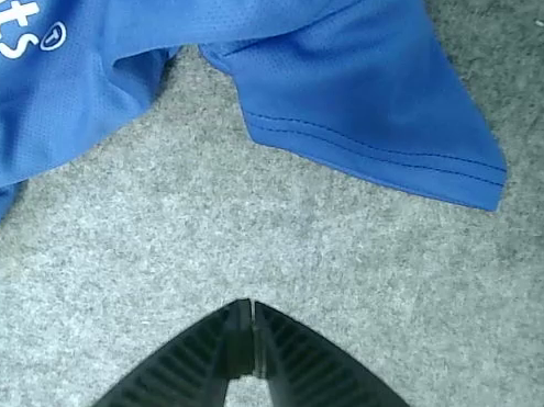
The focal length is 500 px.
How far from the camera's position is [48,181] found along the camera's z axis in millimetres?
216

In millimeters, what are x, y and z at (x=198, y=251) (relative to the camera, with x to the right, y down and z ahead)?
(-32, 21, 218)

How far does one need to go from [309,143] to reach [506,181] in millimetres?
83

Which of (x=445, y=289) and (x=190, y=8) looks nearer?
(x=190, y=8)

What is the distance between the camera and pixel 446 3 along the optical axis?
0.615ft

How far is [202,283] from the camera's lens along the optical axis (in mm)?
222

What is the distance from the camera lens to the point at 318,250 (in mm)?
214

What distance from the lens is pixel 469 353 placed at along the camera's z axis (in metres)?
0.22

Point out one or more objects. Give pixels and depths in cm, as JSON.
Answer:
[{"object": "blue shirt", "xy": [262, 53], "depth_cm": 16.3}]

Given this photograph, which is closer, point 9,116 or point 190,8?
point 190,8

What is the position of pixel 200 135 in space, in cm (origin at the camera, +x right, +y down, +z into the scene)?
(-2.9, -2.8, 20.6)

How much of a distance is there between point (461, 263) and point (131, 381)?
6.19 inches

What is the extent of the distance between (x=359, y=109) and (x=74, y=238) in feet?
0.45

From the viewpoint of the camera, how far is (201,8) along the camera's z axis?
0.14 metres

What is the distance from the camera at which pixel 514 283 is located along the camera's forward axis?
0.691 ft

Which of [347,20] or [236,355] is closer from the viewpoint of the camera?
[236,355]

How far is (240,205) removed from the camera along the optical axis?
0.21 m

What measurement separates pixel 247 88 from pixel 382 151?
57 mm
